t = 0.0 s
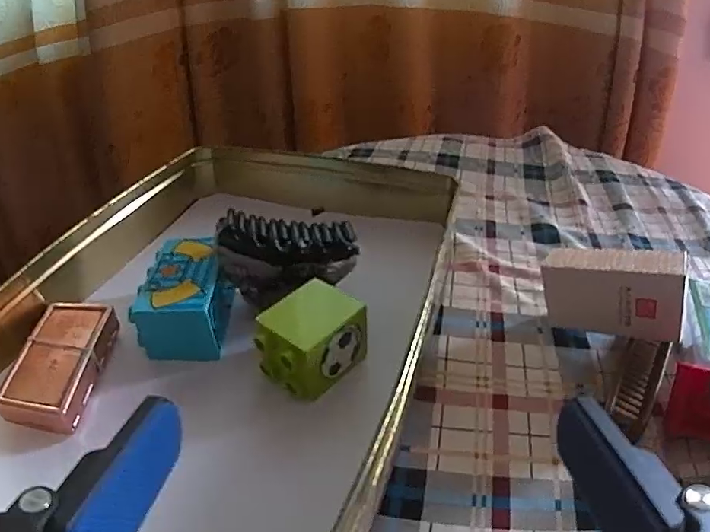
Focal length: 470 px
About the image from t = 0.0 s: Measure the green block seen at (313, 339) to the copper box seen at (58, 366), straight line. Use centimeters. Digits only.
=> 12.2
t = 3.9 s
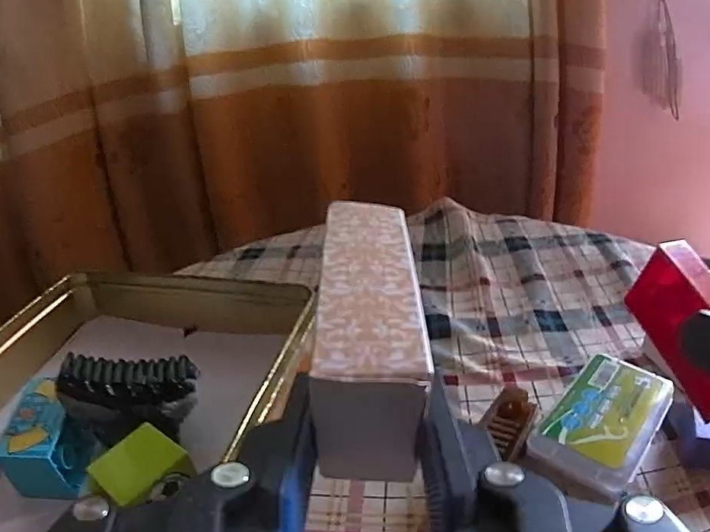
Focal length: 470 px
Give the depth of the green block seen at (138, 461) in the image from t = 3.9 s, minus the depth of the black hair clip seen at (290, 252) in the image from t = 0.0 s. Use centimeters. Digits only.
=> -5.4
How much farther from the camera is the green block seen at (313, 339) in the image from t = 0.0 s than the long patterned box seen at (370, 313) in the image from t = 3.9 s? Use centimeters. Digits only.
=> 7.5
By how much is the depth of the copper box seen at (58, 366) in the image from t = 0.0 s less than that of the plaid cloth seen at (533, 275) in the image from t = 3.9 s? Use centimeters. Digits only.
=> 17.6
